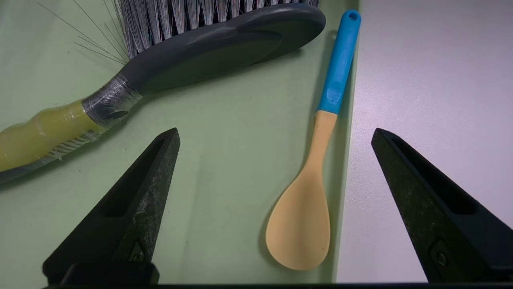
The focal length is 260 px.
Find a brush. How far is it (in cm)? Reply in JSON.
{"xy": [193, 39], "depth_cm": 15.2}
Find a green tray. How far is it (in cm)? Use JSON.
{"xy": [241, 114], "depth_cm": 18.9}
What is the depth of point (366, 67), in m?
0.200
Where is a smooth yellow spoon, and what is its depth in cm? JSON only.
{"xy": [298, 225], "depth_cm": 17.1}
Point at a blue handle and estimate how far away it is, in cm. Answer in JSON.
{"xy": [342, 52], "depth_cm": 18.5}
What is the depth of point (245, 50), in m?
0.168
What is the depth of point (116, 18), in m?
0.196
